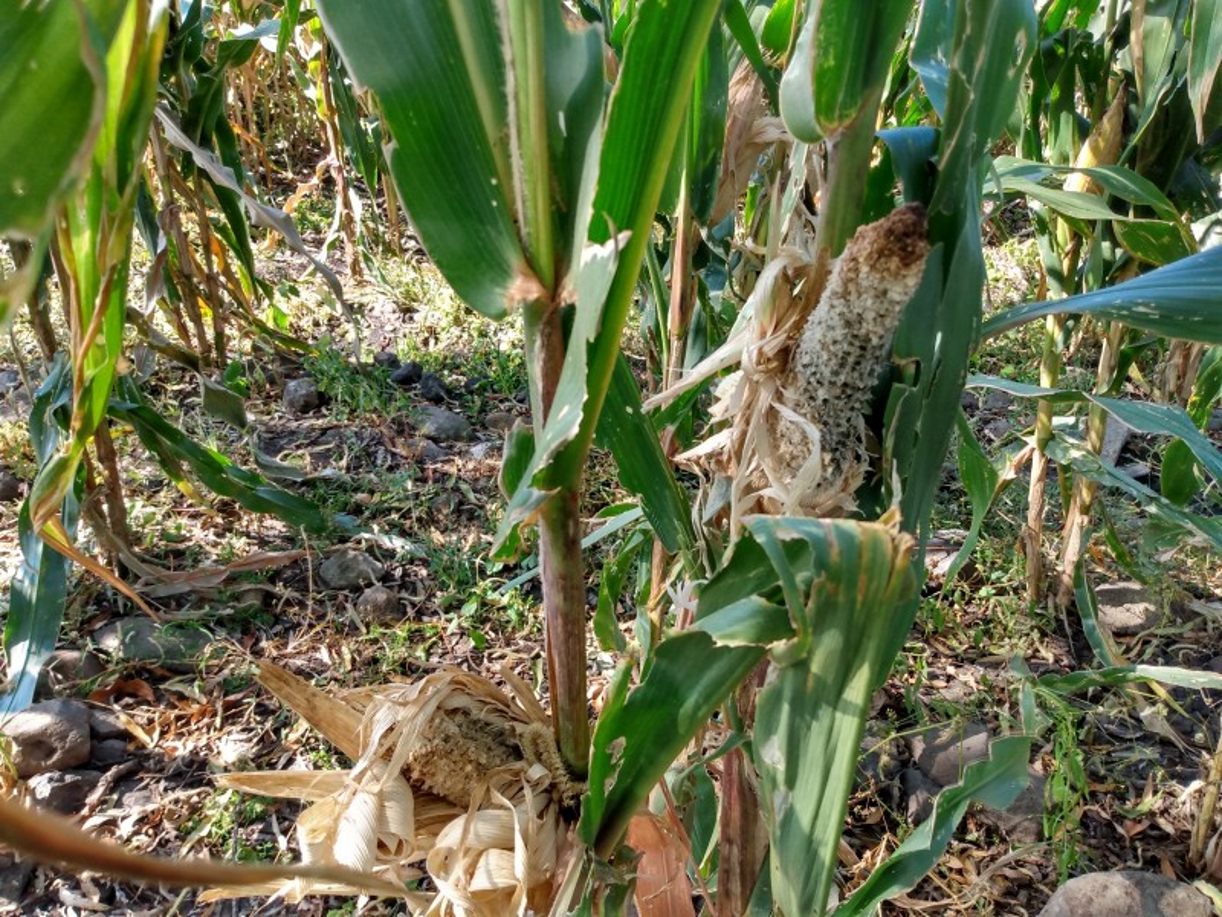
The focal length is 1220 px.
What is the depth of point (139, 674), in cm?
123.4
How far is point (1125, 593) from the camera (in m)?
1.372
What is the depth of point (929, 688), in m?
1.248
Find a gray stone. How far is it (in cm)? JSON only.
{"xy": [153, 642], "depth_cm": 124.6}
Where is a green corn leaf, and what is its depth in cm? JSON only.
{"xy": [654, 726], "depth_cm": 60.9}
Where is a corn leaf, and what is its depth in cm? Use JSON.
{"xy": [211, 465], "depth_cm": 124.9}
